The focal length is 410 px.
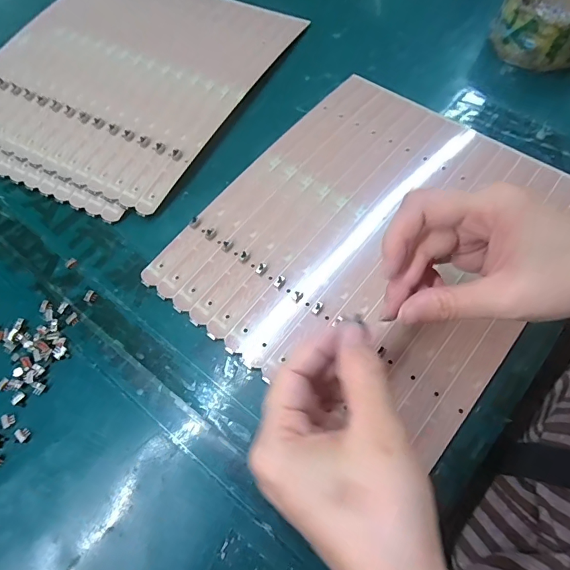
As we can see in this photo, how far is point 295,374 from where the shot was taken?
0.644 ft

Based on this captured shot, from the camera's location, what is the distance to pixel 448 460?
0.837ft

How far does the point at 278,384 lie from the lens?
0.193 meters

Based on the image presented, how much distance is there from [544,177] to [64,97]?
0.436 meters

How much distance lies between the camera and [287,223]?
1.094ft

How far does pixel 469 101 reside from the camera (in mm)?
408

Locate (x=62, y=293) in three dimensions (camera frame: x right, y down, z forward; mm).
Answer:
(-172, 7, 312)

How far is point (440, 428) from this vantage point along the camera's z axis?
257 millimetres

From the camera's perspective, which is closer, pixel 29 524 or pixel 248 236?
pixel 29 524

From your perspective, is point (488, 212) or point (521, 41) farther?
point (521, 41)

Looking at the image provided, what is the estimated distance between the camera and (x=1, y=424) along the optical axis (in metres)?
0.263

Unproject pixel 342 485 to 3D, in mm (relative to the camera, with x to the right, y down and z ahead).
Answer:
(23, 80, 160)

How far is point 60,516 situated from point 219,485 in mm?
99

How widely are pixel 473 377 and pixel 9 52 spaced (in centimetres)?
51.8

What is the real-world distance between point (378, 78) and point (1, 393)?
0.423m

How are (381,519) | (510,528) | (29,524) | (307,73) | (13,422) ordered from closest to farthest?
1. (381,519)
2. (29,524)
3. (13,422)
4. (510,528)
5. (307,73)

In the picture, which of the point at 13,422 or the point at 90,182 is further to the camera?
the point at 90,182

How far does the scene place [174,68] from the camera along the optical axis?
0.415m

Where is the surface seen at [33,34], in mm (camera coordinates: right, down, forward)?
(-262, -258, 437)

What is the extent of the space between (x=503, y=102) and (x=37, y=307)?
439 millimetres

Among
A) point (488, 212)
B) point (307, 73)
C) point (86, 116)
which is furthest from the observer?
point (307, 73)

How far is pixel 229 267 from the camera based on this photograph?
31.6cm

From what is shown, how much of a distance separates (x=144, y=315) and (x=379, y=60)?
344 millimetres
